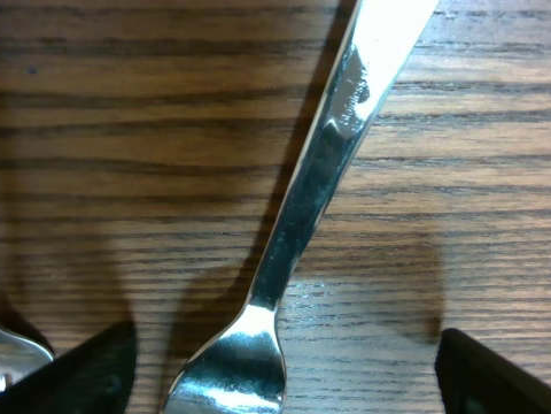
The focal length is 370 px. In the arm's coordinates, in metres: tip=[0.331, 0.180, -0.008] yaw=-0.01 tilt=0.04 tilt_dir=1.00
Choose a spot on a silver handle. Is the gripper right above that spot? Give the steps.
Silver handle: pixel (387, 21)
Spot straight below the gripper: (284, 340)
Offset right in the picture ≈ 0.018 m
Offset up in the picture ≈ 0.073 m
Picture right, in the arm's axes = (cos(yaw), sin(yaw)) = (cos(-0.01), sin(-0.01)) = (1.000, -0.010)
Picture up, in the arm's axes = (-sin(yaw), cos(yaw)) = (0.010, 1.000)
Move = offset right · picture right + offset up · picture up = 0.018 · (1.000, -0.010) + 0.073 · (0.010, 1.000) = (0.019, 0.073) m
Goal = tip + move = (0.331, 0.180) + (0.019, 0.073) = (0.350, 0.253) m
Length of the move = √(0.019² + 0.073²) = 0.075 m
Lined up (within 0.02 m)? 0.075 ≥ 0.02, so no
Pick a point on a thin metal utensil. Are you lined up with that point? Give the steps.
Thin metal utensil: pixel (232, 378)
Spot straight below the gripper: (284, 340)
Offset right in the picture ≈ -0.012 m
Offset up in the picture ≈ 0.002 m
Picture right, in the arm's axes = (cos(yaw), sin(yaw)) = (cos(-0.01), sin(-0.01)) = (1.000, -0.010)
Picture up, in the arm's axes = (-sin(yaw), cos(yaw)) = (0.010, 1.000)
Move = offset right · picture right + offset up · picture up = -0.012 · (1.000, -0.010) + 0.002 · (0.010, 1.000) = (-0.012, 0.002) m
Goal = tip + move = (0.331, 0.180) + (-0.012, 0.002) = (0.319, 0.182) m
Length of the move = √((-0.012)² + 0.002²) = 0.012 m
Lined up (within 0.02 m)? 0.012 < 0.02, so yes
